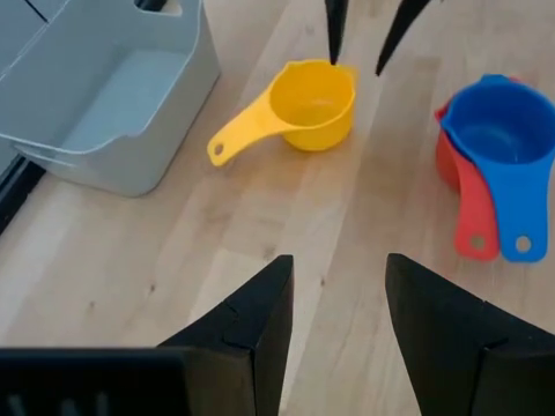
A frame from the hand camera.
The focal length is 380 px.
Give me the depth of pixel (176, 284). Report lengths in mm. A rough figure will do. Write numbers in words.
Answer: three hundred eleven millimetres
Does the camera see pixel (350, 249) at a greater distance than pixel (278, 150)? Return a boolean.
Answer: false
From where this photo was taken, how far away is pixel (28, 301)? Report lengths in mm. A rough figure will do. Write numbers in words.
Answer: three hundred thirty millimetres
How much distance separates the camera from pixel (125, 264)? Report lengths in mm. A rough figure will do. Write numbers in words.
Answer: three hundred twenty-nine millimetres
Give me the range from the camera to pixel (268, 140). Report lengths in mm. A rough figure will do. Write numbers in words.
Answer: three hundred sixty-two millimetres
Say the depth of pixel (515, 44). Report lengths in mm. A rough figure will do. Write numbers in words.
Answer: three hundred sixty-one millimetres
